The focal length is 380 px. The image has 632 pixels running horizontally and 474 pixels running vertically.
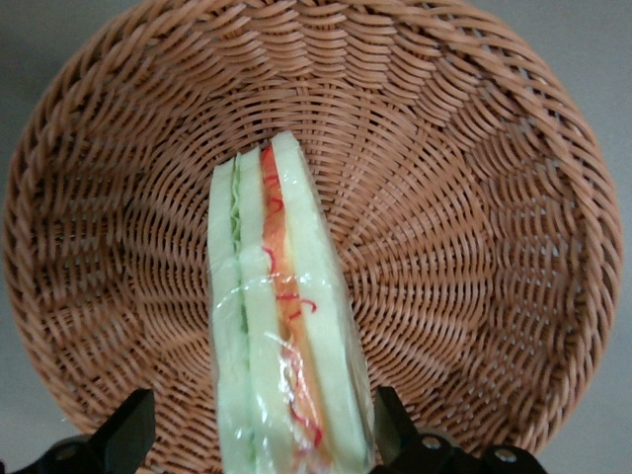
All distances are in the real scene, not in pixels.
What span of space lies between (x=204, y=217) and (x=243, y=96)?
0.224 ft

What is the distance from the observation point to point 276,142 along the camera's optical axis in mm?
178

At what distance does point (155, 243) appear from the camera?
0.221 meters

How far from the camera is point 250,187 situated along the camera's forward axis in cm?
17.2

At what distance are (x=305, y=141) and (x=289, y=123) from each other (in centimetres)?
1.2

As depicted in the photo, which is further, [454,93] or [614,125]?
[614,125]

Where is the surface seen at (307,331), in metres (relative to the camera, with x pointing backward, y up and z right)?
(-0.139, -0.032, -0.004)

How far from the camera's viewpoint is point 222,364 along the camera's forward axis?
0.469 feet

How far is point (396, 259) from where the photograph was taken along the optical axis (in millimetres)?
215

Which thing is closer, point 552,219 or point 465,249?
point 552,219

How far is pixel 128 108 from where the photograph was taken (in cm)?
18.0

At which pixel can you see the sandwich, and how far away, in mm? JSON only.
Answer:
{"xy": [263, 438], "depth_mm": 129}

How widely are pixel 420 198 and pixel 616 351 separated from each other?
0.163 meters

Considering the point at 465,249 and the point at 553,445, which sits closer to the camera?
the point at 465,249

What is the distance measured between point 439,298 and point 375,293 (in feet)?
0.121

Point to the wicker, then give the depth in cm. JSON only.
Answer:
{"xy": [464, 197], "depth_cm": 20.4}

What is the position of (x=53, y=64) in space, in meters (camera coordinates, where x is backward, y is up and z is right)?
(-0.206, 0.096, -0.143)

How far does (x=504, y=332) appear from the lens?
216mm

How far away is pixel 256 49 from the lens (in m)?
0.176
